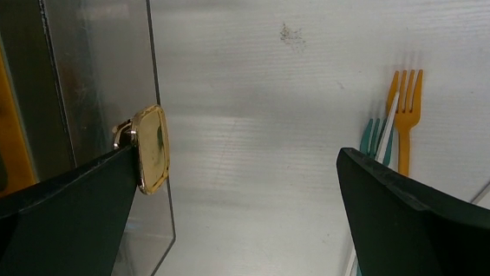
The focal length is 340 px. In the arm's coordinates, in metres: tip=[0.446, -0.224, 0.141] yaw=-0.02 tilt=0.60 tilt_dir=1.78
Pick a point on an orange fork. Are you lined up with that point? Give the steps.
Orange fork: at (408, 109)
Going straight down, the gripper lands at: (267, 91)
Gap right in the image: about 0.103 m
Gap up in the image: about -0.007 m
Image right, in the arm's axes = (cos(yaw), sin(yaw)) = (cos(-0.02), sin(-0.02)) = (1.000, -0.020)
Image up, in the arm's axes = (-sin(yaw), cos(yaw)) = (0.020, 1.000)
Move = gap right * image right + gap up * image up = 0.103 * (1.000, -0.020) + (-0.007) * (0.020, 1.000) = (0.103, -0.009) m
New position = tip + move = (0.446, -0.224) + (0.103, -0.009) = (0.549, -0.233) m
Length of the move = sqrt(0.103^2 + (-0.009)^2) = 0.103 m
Lined up (within 0.02 m)? 0.103 >= 0.02, so no
